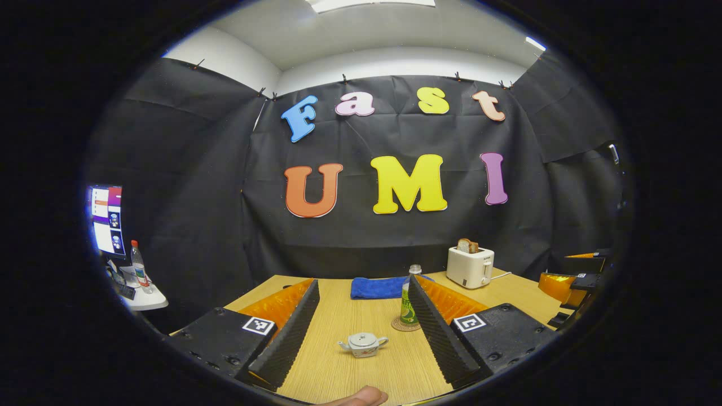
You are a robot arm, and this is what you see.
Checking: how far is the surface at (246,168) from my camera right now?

Roughly 894mm.

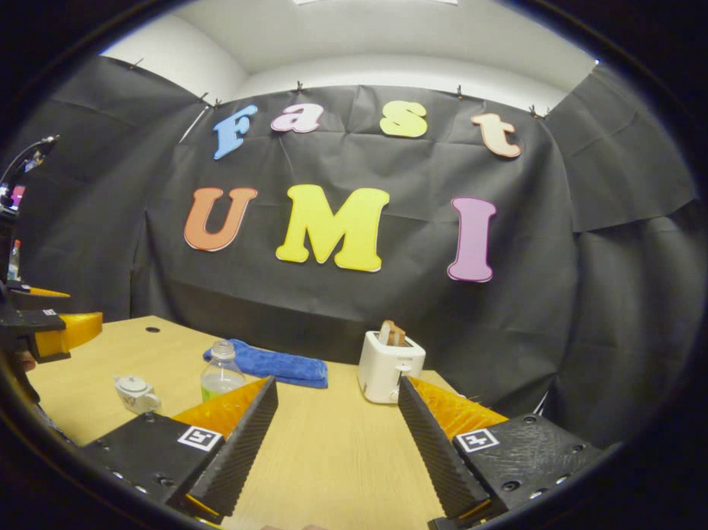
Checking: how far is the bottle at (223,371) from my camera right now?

Roughly 262mm.

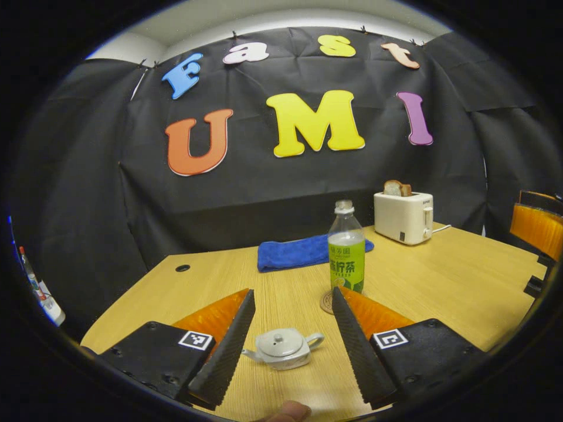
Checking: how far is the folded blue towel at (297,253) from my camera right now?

Roughly 526mm.

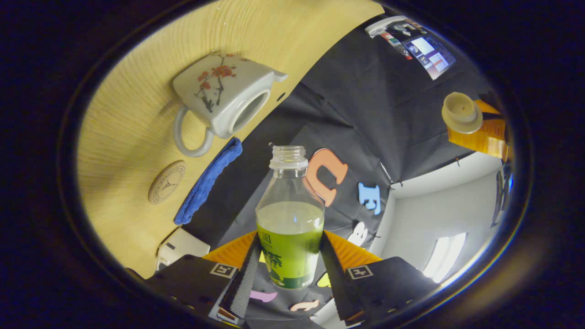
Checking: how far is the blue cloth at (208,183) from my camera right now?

Roughly 440mm.

